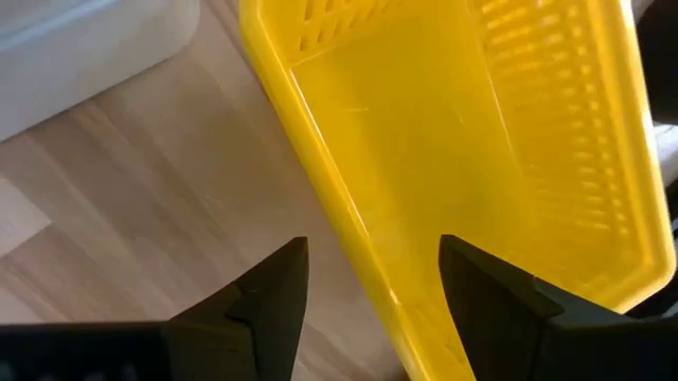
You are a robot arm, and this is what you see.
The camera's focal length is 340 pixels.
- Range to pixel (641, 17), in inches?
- 8.0 in
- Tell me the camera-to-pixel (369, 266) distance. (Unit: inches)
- 4.2 in
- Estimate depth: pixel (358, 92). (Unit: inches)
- 6.6 in
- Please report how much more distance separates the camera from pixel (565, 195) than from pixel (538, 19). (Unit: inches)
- 1.2 in
